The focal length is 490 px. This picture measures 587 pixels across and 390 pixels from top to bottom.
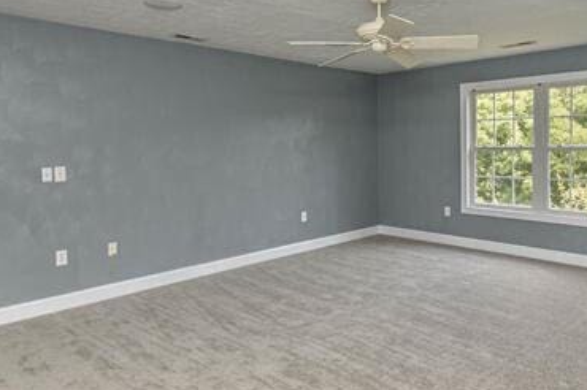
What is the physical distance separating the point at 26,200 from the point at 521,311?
411 centimetres

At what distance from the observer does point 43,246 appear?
426 centimetres

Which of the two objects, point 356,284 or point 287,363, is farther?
point 356,284

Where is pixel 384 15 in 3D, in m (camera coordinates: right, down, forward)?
(0.70, -1.38, 3.60)

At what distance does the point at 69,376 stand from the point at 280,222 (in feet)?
10.4

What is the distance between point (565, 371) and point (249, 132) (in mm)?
3868

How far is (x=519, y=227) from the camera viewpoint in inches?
225

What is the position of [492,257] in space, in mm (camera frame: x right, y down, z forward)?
(2328, 723, 5657)

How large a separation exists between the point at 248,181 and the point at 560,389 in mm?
3744

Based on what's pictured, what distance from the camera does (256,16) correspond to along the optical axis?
12.6 ft

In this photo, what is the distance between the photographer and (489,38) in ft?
15.1

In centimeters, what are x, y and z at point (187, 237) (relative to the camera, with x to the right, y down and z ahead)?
(-107, 42, 516)

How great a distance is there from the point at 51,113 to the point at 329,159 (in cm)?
342

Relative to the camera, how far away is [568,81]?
5.17 m

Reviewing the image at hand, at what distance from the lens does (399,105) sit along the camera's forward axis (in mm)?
6847

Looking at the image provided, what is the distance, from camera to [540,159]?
5529 mm

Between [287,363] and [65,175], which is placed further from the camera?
[65,175]

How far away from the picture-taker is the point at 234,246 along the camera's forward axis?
5556 millimetres

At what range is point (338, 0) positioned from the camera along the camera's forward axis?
11.0 feet

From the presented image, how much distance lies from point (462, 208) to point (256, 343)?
3.74 metres

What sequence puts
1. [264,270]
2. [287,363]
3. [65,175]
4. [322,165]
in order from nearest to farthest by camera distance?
1. [287,363]
2. [65,175]
3. [264,270]
4. [322,165]

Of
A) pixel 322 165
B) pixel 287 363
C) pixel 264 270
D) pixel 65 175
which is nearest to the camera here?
pixel 287 363

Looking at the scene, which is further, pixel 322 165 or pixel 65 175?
pixel 322 165
